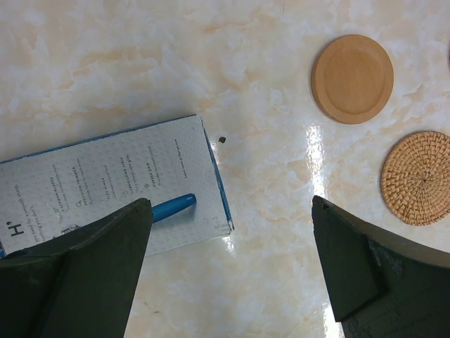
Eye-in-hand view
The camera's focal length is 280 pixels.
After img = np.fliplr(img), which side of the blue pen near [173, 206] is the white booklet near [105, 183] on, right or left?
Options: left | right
right
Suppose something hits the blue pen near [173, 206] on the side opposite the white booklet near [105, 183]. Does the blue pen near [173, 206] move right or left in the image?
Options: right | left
left
